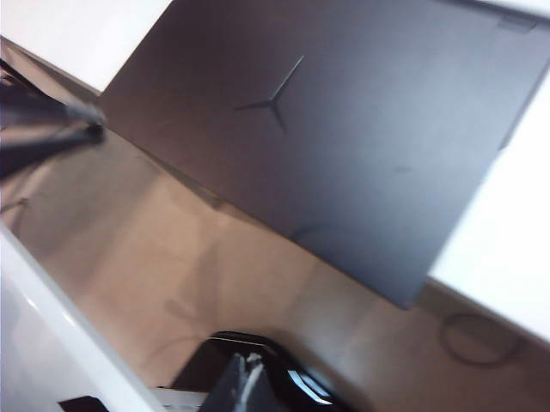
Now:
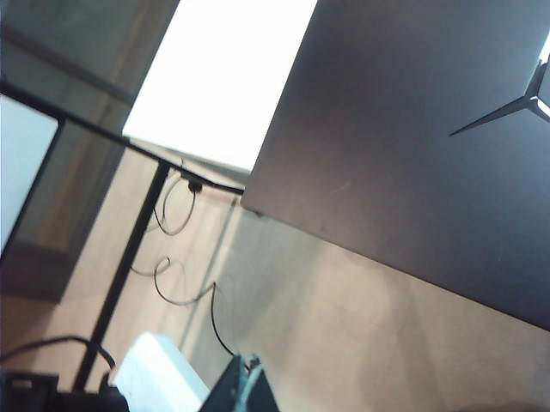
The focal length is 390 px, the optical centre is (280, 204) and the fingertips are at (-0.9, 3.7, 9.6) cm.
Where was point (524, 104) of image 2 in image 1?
[270, 104]
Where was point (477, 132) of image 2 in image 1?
[246, 113]
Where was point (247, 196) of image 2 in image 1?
[98, 107]
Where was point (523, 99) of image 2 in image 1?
[270, 102]
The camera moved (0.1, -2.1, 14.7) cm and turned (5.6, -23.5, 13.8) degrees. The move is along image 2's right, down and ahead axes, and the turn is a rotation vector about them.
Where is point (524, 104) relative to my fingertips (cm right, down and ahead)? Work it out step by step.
Same point in image 1: (270, 104)
Lens distortion: small
Without the rotation = (270, 104) rotated by (-5.6, 23.5, -13.8) degrees = (414, 124)
Parallax in x = 414 − 524 = -110 px
Pixels from centre = 414 − 280 = 134 px
Depth = (focal length × move right − pixels from centre × move ahead) ÷ parallax = (390 × 0.1 − 134 × 14.7) ÷ (-110) = (39 − 1969.8) ÷ (-110) = -1930.8 ÷ (-110) = 17.6 cm
Right of the camera = (x − centre x) × depth ÷ focal length = (524 − 280) × 17.6 ÷ 390 = 11.0 cm
Down from the camera = (y − centre y) × depth ÷ focal length = (104 − 204) × 17.6 ÷ 390 = -4.5 cm
From the fingertips = (right, down, depth) − fingertips = (11.0, -4.5, 17.6) − (-0.9, 3.7, 9.6) = (11.9, -8.2, 8.0) cm
Between the fingers? no
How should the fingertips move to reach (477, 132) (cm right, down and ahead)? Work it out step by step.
Same point in image 1: (246, 113)
Lens distortion: small
Without the rotation = (246, 113) rotated by (-5.6, 23.5, -13.8) degrees = (391, 141)
Parallax in x = 391 − 477 = -86 px
Pixels from centre = 391 − 280 = 111 px
Depth = (focal length × move right − pixels from centre × move ahead) ÷ parallax = (390 × 0.1 − 111 × 14.7) ÷ (-86) = (39 − 1631.7) ÷ (-86) = -1592.7 ÷ (-86) = 18.5 cm
Right of the camera = (x − centre x) × depth ÷ focal length = (477 − 280) × 18.5 ÷ 390 = 9.3 cm
Down from the camera = (y − centre y) × depth ÷ focal length = (132 − 204) × 18.5 ÷ 390 = -3.4 cm
From the fingertips = (right, down, depth) − fingertips = (9.3, -3.4, 18.5) − (-0.9, 3.7, 9.6) = (10.2, -7.1, 8.9) cm
Between the fingers? no
